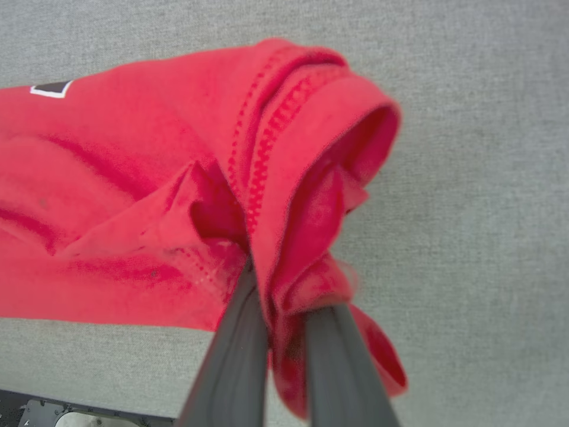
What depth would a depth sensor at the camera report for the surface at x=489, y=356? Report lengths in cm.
13.6 centimeters
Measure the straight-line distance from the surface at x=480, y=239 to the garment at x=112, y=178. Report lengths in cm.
18.3 centimeters
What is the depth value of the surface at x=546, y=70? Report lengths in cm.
13.1 centimeters
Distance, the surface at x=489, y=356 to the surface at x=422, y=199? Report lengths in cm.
8.1 centimeters
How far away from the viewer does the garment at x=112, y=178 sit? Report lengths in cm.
14.8 centimeters
